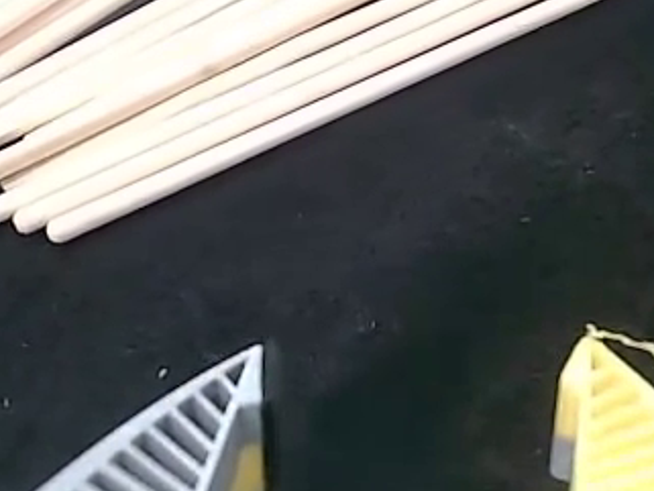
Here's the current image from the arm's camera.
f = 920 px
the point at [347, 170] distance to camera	21.6 centimeters
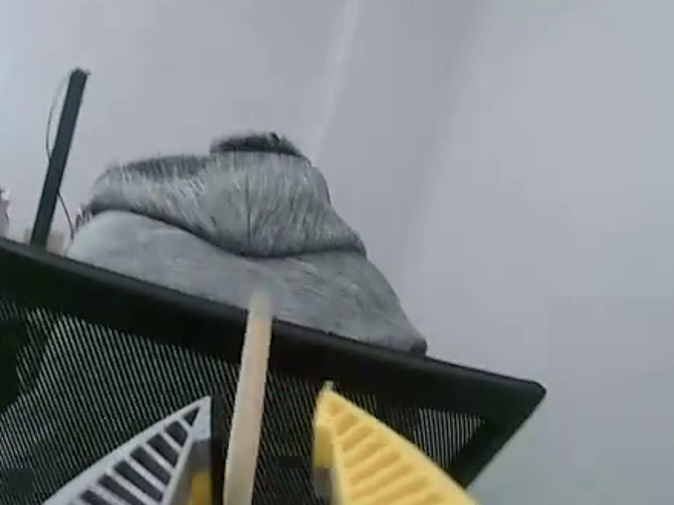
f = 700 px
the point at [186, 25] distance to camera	213.9 centimeters
